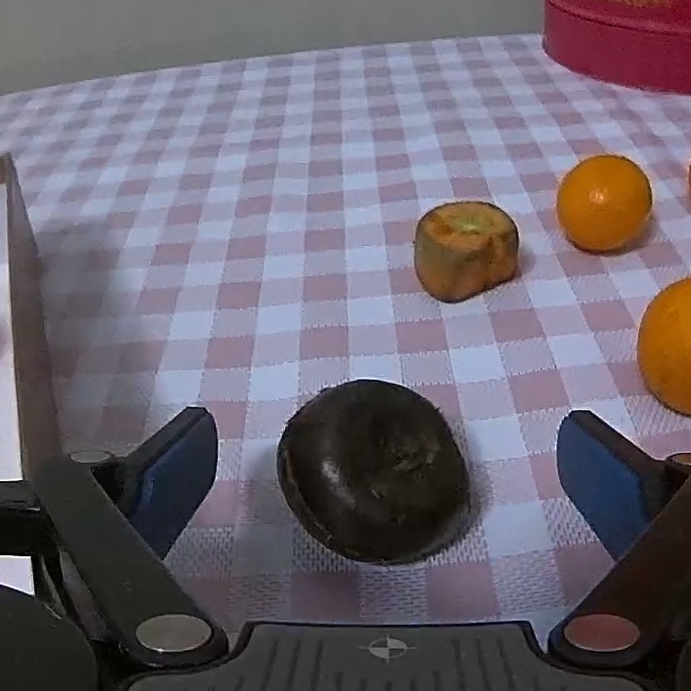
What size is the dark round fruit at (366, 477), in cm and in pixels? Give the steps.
Real size ≈ 3.8 cm
Opposite edges: (293, 511), (453, 437)
Apparent size = √((453 − 293)² + (511 − 437)²) = 176 px
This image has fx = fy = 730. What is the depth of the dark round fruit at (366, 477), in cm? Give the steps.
Depth = focal length × real size ÷ apparent size = 730 × 3.8 ÷ 176 = 15.8 cm
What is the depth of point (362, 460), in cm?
14.6
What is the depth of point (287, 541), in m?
0.159
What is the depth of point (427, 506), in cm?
14.5
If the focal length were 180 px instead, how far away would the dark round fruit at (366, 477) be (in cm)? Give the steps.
Depth = focal length × real size ÷ apparent size = 180 × 3.8 ÷ 176 = 3.9 cm
